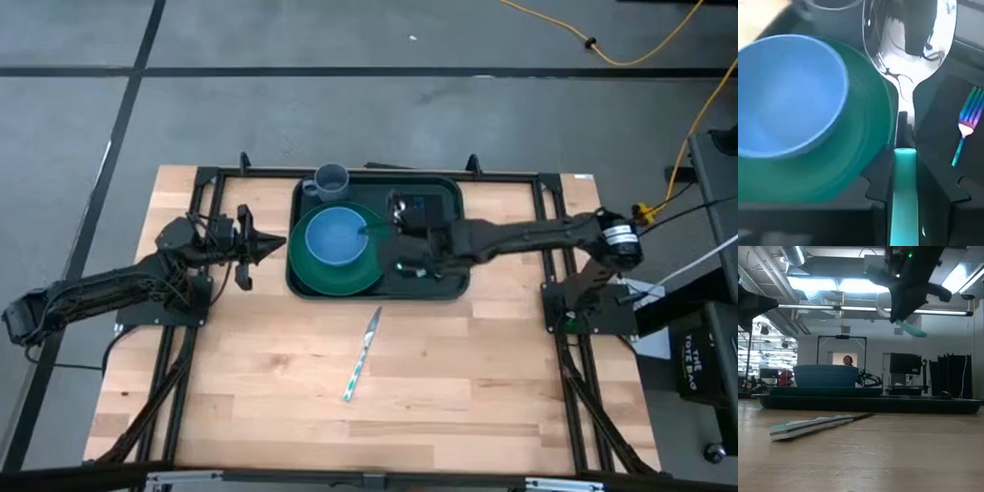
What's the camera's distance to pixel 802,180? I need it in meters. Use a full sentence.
The distance between the lens and pixel 802,180 is 0.280 metres.
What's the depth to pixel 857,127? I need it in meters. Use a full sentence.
Along the camera's viewing axis, pixel 857,127 is 0.303 metres out.
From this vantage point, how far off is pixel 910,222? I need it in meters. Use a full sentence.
Seen from the camera, pixel 910,222 lies at a depth of 0.092 metres.
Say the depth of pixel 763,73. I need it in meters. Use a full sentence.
From the look of it, pixel 763,73 is 0.295 metres from the camera.
